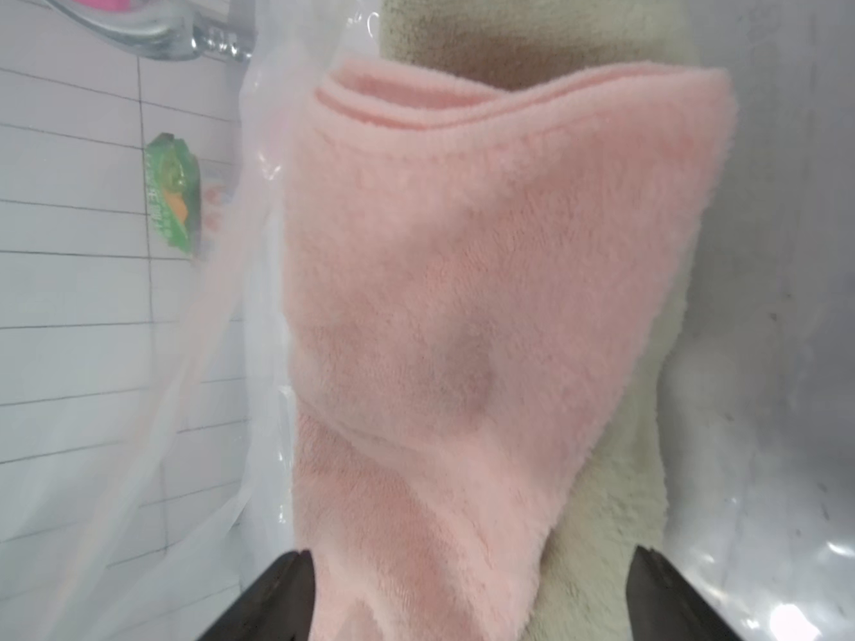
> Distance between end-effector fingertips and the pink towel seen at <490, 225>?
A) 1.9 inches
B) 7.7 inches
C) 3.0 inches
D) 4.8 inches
C
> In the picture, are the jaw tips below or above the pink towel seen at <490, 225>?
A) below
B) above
A
